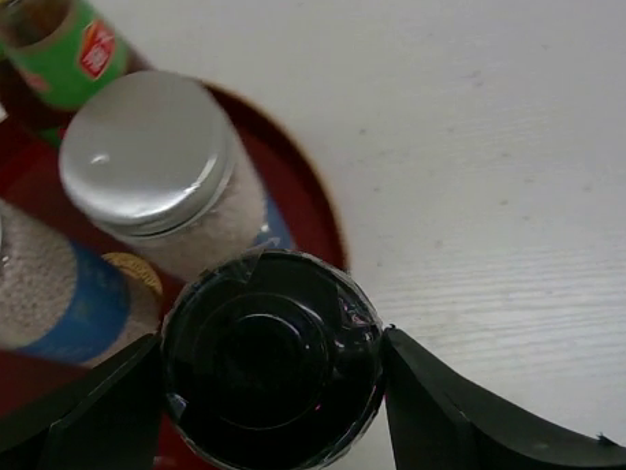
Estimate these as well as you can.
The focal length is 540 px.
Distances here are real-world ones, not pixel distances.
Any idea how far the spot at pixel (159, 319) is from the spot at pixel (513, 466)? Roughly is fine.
They're about 0.28 metres apart.

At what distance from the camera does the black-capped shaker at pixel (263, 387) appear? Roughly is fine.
Its depth is about 0.13 metres.

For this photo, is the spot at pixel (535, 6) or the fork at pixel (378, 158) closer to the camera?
The camera can't see the fork from here.

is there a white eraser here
No

